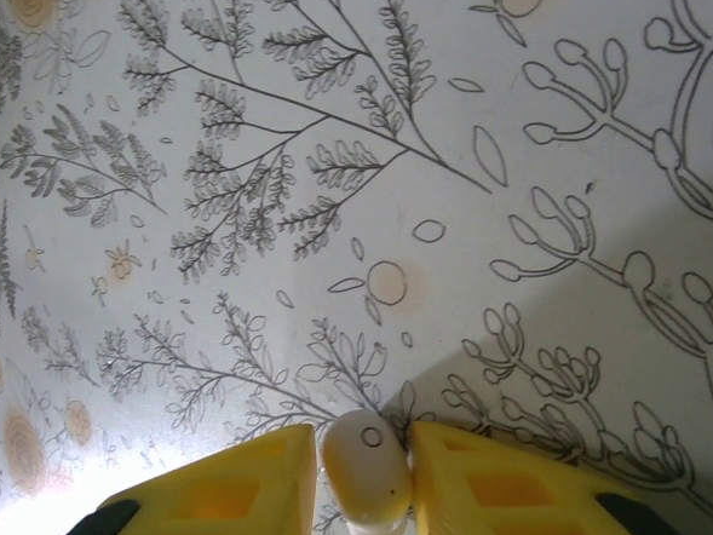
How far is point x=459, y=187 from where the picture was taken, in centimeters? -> 8.4
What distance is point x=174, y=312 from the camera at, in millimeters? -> 135
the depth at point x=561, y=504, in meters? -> 0.061
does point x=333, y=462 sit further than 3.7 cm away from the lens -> yes
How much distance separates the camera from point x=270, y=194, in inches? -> 4.3
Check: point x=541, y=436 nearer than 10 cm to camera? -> yes
